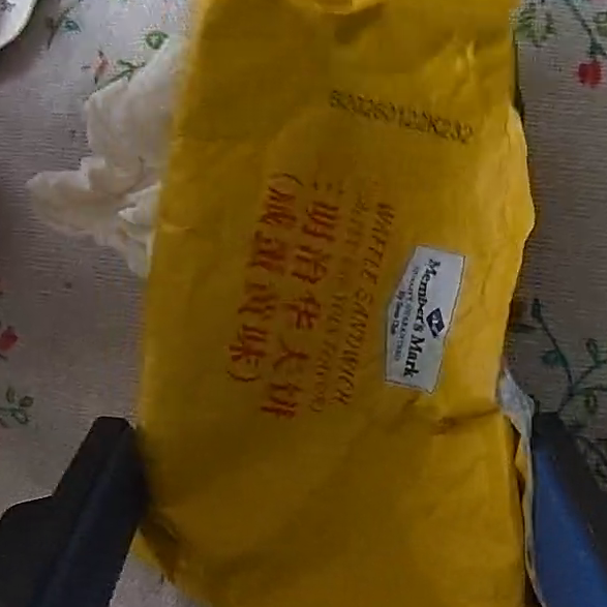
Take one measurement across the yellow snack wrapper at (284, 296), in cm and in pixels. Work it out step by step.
Physical size ≈ 5.8 cm
Opposite edges: (142, 295), (511, 300)
Size in pixels = √((511 - 142)² + (300 - 295)²) = 369 px
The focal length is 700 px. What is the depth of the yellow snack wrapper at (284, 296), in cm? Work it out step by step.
Distance from the camera = focal length × physical size / size in pixels = 700 × 5.8 / 369 = 11.0 cm
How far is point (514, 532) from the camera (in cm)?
9.8
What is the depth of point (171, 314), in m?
0.105
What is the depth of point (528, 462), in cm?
9.8
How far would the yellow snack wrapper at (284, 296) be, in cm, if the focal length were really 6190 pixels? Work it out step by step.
Distance from the camera = focal length × physical size / size in pixels = 6190 × 5.8 / 369 = 97.3 cm
